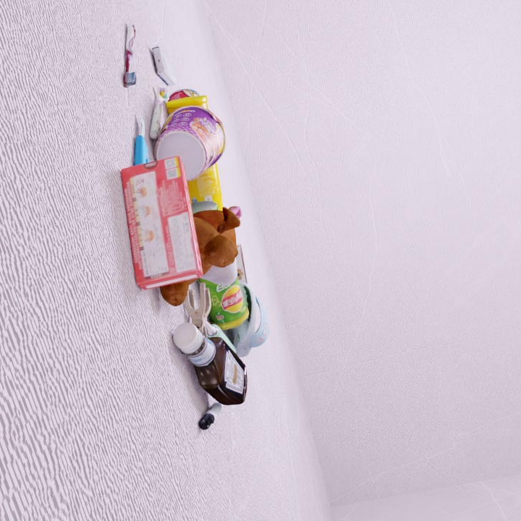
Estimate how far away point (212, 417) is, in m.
0.953
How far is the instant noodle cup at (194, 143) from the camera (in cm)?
105.7
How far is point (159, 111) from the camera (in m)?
1.091
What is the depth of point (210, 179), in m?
1.118
